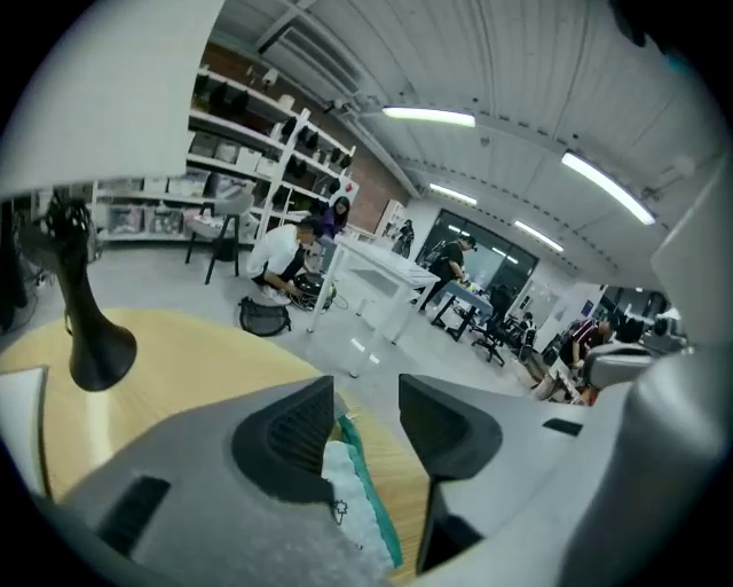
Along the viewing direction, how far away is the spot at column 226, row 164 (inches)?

Around 50.9 inches.

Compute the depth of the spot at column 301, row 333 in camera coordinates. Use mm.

Around 1320 millimeters.

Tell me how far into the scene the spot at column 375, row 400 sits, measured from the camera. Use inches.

41.3 inches from the camera.

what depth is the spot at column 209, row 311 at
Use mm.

It's roughly 1031 millimeters from the lens.

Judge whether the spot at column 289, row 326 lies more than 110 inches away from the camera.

No

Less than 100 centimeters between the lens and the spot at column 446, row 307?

No

